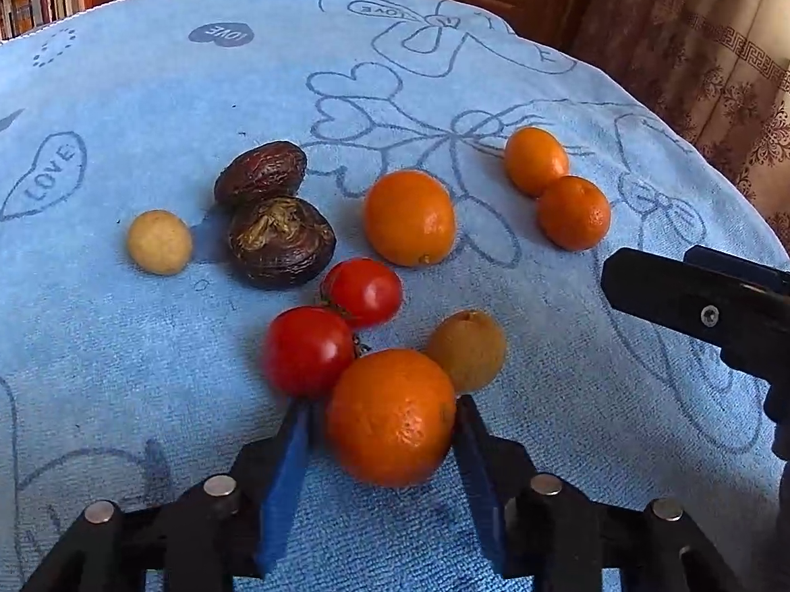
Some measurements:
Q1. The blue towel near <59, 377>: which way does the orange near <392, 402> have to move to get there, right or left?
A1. left

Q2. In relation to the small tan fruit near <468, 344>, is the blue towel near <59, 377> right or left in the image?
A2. left

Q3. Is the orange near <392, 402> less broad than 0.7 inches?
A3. no

